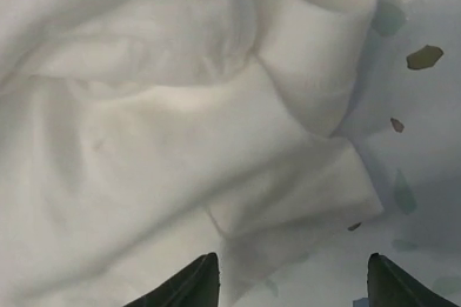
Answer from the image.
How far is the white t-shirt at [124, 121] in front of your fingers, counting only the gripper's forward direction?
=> The white t-shirt at [124, 121]: 4 cm.
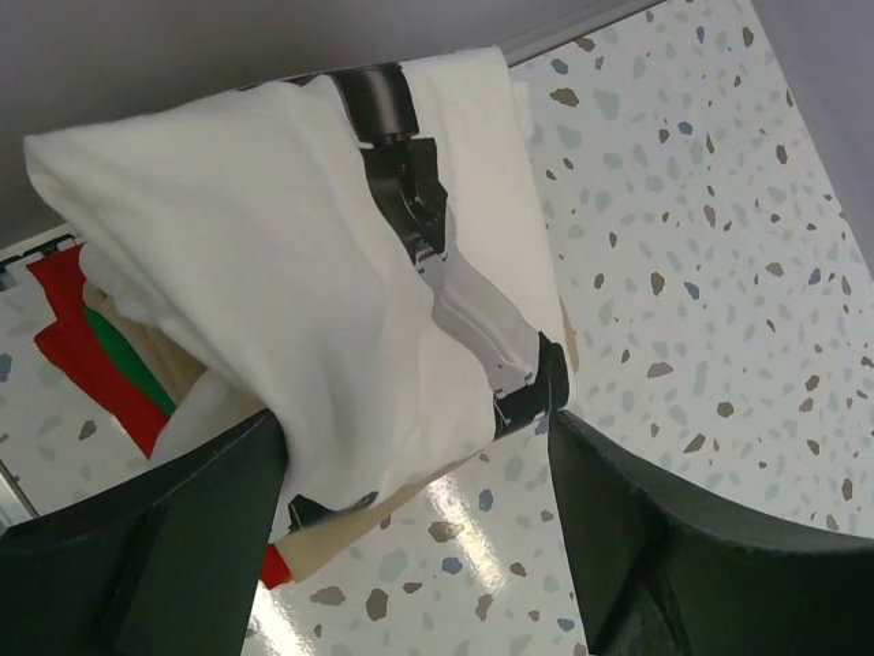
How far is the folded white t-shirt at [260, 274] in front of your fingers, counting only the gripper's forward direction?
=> The folded white t-shirt at [260, 274]: 3 cm.
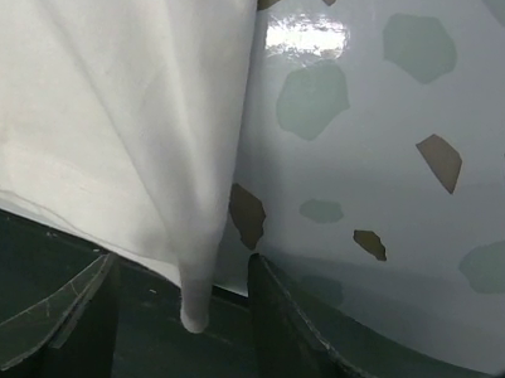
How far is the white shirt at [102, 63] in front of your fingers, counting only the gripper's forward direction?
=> The white shirt at [102, 63]: 3 cm.
